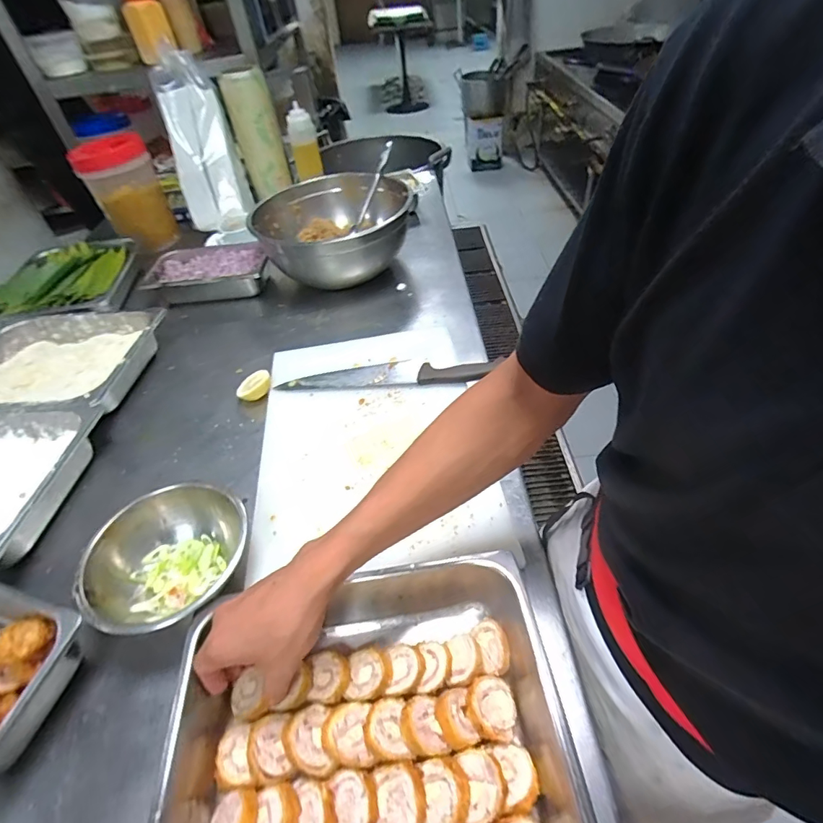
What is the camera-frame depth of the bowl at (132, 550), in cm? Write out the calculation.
Edge pixels: (78, 610), (244, 506)
Real size across the line of sight ≈ 21.8 cm
Apparent size = sqrt((244 - 78)^2 + (610 - 506)^2) = 196 px
Focal length ≈ 470 px
Depth = focal length * real size / apparent size = 470 * 21.8 / 196 = 52.3 cm
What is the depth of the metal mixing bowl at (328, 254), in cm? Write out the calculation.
Edge pixels: (248, 227), (407, 227)
Real size across the line of sight ≈ 33.1 cm
Apparent size = 407 - 248 = 159 px
Depth = focal length * real size / apparent size = 470 * 33.1 / 159 = 97.8 cm
